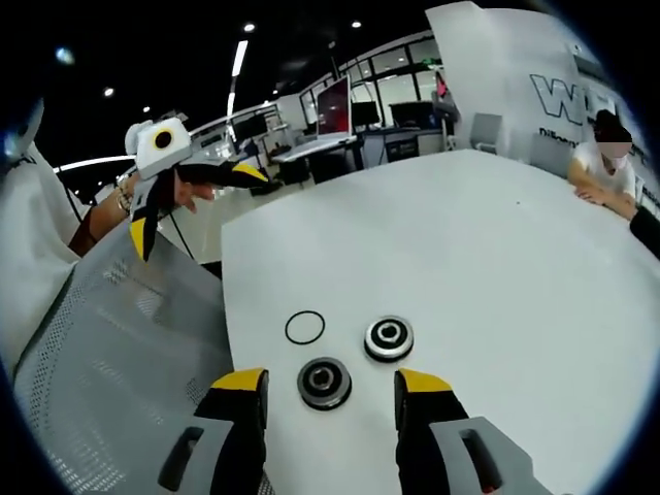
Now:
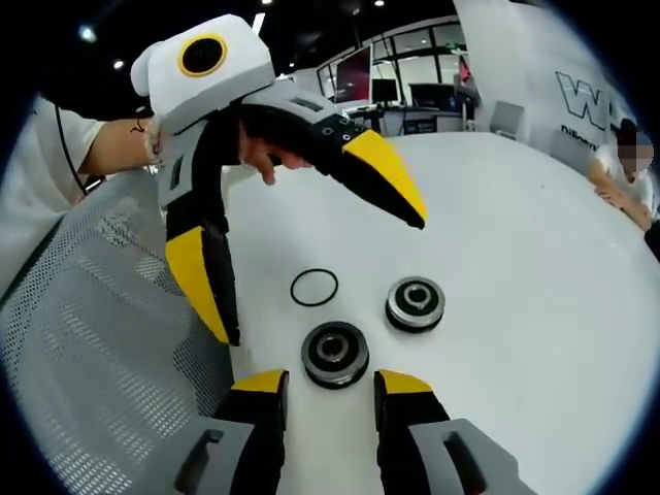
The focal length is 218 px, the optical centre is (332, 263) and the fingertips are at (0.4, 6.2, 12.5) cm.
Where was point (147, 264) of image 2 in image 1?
[147, 300]
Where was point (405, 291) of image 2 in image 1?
[379, 329]
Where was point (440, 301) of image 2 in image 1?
[409, 335]
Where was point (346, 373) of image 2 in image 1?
[335, 397]
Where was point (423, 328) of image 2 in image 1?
[396, 358]
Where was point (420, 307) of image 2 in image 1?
[392, 342]
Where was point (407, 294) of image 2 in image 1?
[381, 332]
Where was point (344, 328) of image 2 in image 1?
[330, 362]
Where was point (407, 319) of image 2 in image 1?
[382, 352]
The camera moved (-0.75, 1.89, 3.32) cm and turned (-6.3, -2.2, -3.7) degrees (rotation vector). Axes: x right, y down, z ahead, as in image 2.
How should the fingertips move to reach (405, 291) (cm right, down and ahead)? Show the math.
Match in image 1: (379, 329)
Lens distortion: small
Without the rotation = (379, 329) rotated by (6.3, 2.2, 3.7) degrees = (383, 307)
Shift in x = 383 - 405 = -22 px
Pixels from centre = 383 - 332 = 51 px
Depth = (focal length × move right - pixels from centre × move ahead) / shift = (218 × (-0.75) - 51 × 3.32) / (-22) = (-163.5 - 169.32) / (-22) = -332.82 / (-22) = 15.1 cm
Right of the camera ≈ 5.3 cm
Down from the camera ≈ 2.0 cm
Offset = (right, down, depth) - fingertips = (5.3, 2.0, 15.1) - (0.4, 6.2, 12.5) = (4.9, -4.2, 2.6) cm
Between the fingers? no
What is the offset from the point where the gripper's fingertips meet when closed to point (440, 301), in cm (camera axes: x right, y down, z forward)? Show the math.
Match in image 1: (409, 335)
Lens distortion: too large to triangulate
Estimated depth ≈ 13.5 cm
Right of the camera ≈ 7.5 cm
Down from the camera ≈ 2.6 cm
Offset = (right, down, depth) - fingertips = (7.5, 2.6, 13.5) - (0.4, 6.2, 12.5) = (7.1, -3.6, 1.0) cm
Between the fingers? no
